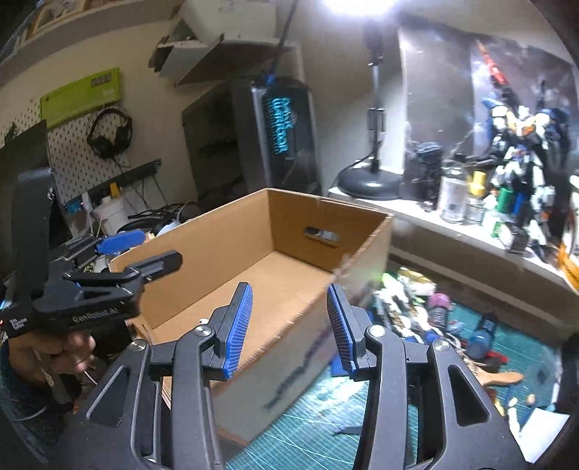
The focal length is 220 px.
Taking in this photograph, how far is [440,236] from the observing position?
38.6 cm

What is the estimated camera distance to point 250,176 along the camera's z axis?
0.500 metres

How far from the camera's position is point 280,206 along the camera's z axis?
0.456m

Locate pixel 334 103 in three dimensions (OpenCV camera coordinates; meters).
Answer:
(0.128, -0.351, 0.526)

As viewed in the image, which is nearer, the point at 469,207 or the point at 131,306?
the point at 131,306

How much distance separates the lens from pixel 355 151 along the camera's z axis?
0.557 m

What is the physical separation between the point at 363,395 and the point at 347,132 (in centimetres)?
58.5

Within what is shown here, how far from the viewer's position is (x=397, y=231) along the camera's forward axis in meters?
0.458

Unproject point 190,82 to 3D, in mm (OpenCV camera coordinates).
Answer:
(-372, -578, 660)

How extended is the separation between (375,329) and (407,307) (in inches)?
9.67

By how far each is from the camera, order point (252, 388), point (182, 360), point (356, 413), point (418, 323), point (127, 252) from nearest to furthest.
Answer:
point (182, 360) < point (252, 388) < point (356, 413) < point (418, 323) < point (127, 252)

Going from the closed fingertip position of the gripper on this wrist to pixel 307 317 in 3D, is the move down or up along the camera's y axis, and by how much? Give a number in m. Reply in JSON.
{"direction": "down", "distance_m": 0.032}

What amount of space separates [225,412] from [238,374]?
45 mm

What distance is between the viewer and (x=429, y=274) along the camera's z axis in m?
0.382

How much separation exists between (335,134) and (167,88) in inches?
28.14

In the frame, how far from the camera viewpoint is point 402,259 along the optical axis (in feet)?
1.425

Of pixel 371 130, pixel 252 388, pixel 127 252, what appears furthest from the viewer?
pixel 371 130

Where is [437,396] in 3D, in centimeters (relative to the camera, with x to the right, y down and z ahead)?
(4.5, 4.9, 4.1)

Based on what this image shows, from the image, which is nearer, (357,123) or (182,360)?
(182,360)

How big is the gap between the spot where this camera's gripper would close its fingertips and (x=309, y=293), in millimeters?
278

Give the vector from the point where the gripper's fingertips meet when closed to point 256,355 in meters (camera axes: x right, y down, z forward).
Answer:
(-0.022, 0.045, 0.003)

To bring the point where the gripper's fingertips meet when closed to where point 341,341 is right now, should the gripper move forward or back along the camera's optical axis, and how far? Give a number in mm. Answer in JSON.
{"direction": "back", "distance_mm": 47}

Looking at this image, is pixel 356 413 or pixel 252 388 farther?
pixel 356 413

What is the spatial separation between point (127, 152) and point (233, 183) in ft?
1.767

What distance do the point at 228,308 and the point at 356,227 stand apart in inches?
11.77

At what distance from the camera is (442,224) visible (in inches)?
11.58

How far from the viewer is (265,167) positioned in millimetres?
462
